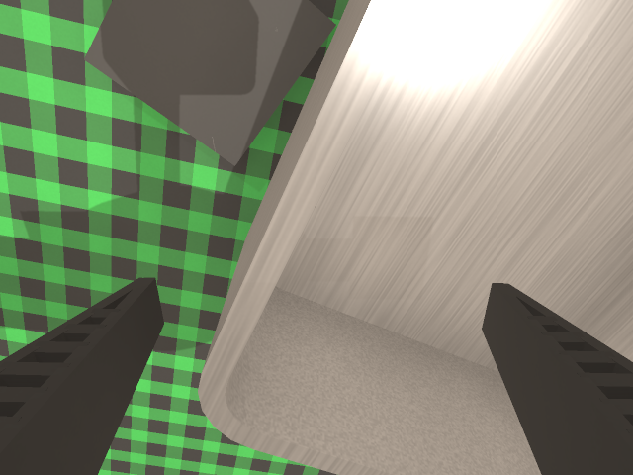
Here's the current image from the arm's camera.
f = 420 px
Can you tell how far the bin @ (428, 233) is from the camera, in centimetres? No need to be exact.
17 centimeters.
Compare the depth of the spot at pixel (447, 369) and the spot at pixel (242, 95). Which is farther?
The spot at pixel (447, 369).
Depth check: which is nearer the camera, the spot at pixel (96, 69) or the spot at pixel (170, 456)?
The spot at pixel (96, 69).
